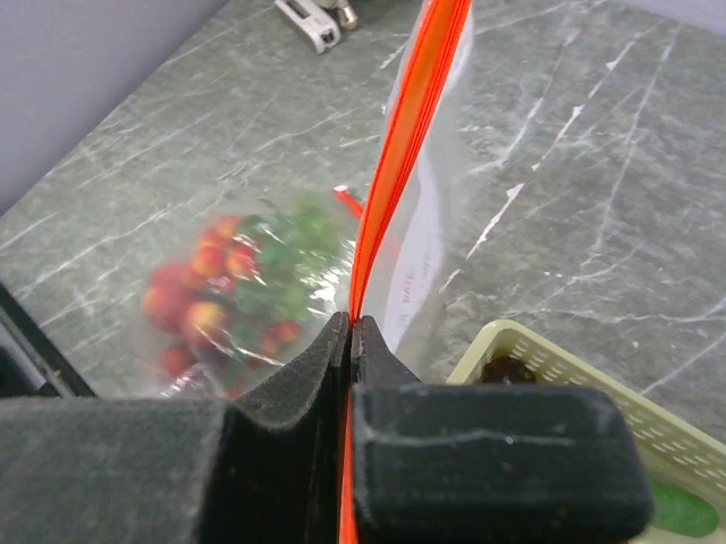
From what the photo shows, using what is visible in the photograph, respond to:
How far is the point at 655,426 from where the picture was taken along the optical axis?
0.299m

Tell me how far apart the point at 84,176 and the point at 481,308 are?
510 mm

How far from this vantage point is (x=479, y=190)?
45.6 centimetres

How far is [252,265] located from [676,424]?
383mm

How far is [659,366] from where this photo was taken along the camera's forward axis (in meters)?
0.368

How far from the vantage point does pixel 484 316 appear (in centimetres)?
40.8

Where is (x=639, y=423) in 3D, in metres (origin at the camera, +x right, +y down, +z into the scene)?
(0.188, 0.108, 0.310)

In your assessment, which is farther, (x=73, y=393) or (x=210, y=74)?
(x=210, y=74)

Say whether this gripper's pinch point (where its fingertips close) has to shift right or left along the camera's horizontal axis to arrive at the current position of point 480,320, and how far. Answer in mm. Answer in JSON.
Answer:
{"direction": "right", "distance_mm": 102}

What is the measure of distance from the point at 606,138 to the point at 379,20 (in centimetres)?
31.9

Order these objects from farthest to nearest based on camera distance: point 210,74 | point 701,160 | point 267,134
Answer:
point 210,74, point 267,134, point 701,160

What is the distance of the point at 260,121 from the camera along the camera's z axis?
0.541 meters

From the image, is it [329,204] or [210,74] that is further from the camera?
[210,74]

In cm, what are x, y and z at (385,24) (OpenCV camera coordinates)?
(1.7, -31.3, 56.7)

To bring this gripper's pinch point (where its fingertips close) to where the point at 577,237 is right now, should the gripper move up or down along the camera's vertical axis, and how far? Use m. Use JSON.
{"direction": "up", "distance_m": 0.047}

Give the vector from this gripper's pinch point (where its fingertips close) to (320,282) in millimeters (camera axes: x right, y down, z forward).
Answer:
(-48, -3, 298)

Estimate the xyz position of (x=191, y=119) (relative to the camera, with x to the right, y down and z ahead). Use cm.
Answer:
(-22.9, -19.0, 56.3)

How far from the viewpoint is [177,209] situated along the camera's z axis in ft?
1.682

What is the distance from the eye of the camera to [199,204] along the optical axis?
20.08 inches

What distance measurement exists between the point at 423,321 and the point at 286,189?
0.214 metres

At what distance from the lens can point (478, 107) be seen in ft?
1.625

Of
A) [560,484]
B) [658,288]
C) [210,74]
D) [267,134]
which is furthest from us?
[210,74]

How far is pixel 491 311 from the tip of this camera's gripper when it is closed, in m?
0.283

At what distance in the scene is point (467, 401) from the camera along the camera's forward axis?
0.111 ft

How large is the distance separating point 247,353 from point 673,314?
386 mm

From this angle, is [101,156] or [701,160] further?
[101,156]

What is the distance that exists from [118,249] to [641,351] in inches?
21.34
